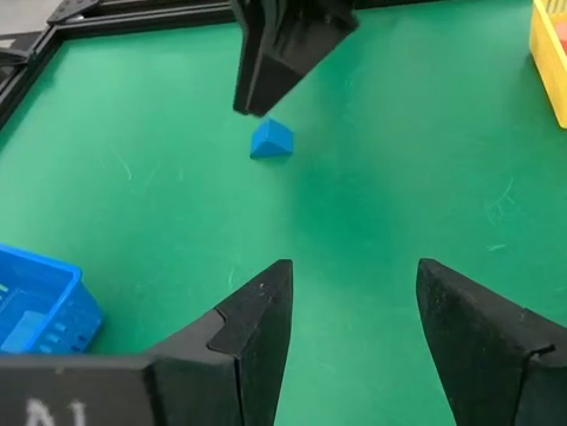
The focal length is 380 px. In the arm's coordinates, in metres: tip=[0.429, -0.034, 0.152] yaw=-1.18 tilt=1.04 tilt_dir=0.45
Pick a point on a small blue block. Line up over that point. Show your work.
Small blue block: at (273, 136)
Going straight down, the gripper lands at: (363, 408)
Gap right in the image ≈ -0.065 m
Gap up in the image ≈ 0.218 m
Image right, in the arm's axes = (cos(yaw), sin(yaw)) = (cos(-1.18), sin(-1.18)) = (0.381, -0.925)
Image up, in the arm's axes = (-sin(yaw), cos(yaw)) = (0.925, 0.381)
Move = gap right × image right + gap up × image up = -0.065 × (0.381, -0.925) + 0.218 × (0.925, 0.381) = (0.177, 0.143) m
New position = tip + move = (0.429, -0.034) + (0.177, 0.143) = (0.606, 0.109) m
Length of the move = √(0.177² + 0.143²) = 0.228 m
Already lined up (within 0.02 m)? 0.228 ≥ 0.02, so no
